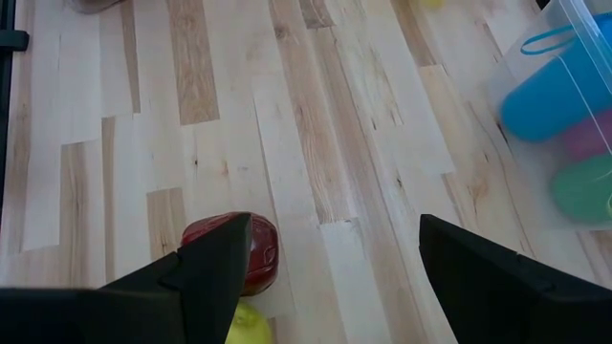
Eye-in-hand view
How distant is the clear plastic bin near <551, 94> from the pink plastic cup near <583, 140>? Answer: 5.6 cm
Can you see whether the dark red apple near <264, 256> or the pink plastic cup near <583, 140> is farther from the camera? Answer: the pink plastic cup
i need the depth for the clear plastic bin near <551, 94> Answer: 32.0 cm
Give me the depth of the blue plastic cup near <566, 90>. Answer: 29.9 cm
